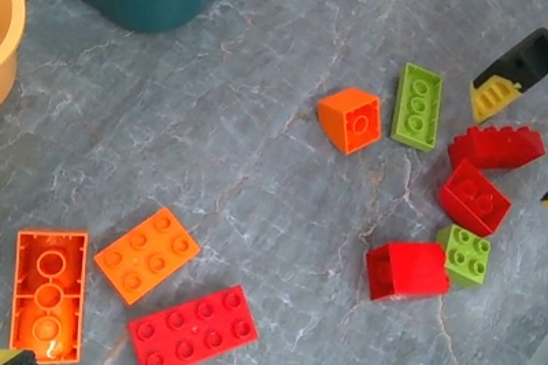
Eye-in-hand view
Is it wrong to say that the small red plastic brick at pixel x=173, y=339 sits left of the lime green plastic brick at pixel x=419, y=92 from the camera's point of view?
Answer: no
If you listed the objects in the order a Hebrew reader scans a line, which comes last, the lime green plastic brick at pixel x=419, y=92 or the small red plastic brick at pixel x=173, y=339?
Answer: the small red plastic brick
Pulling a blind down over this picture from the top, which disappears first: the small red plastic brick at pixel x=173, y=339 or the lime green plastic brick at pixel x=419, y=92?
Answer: the lime green plastic brick
